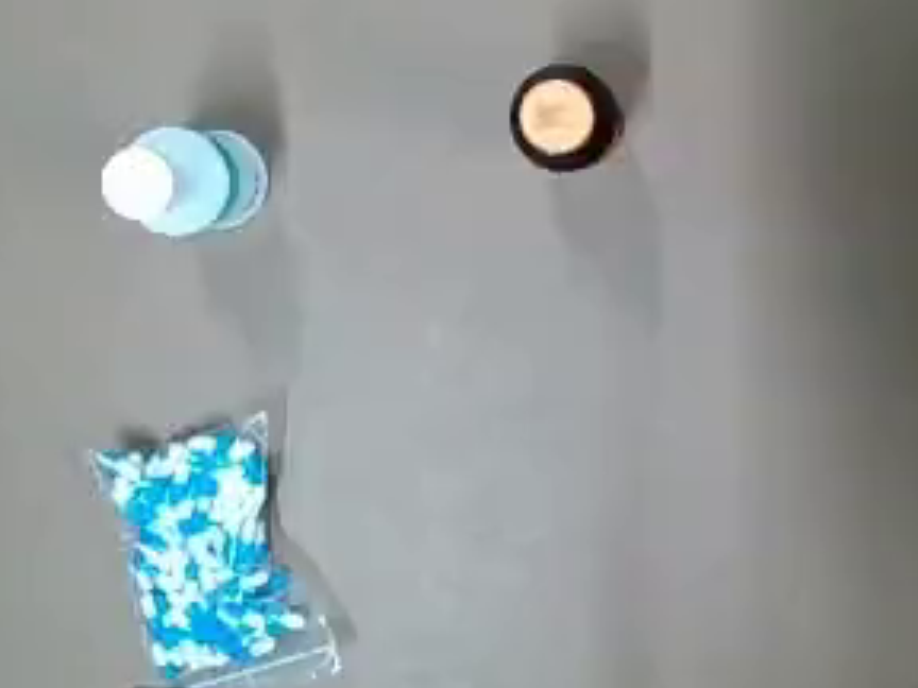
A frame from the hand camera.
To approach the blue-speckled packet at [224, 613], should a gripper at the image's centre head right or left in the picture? Left.
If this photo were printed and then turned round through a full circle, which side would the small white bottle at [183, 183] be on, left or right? Left.
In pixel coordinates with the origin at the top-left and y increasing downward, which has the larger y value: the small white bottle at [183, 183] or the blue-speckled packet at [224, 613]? The blue-speckled packet.
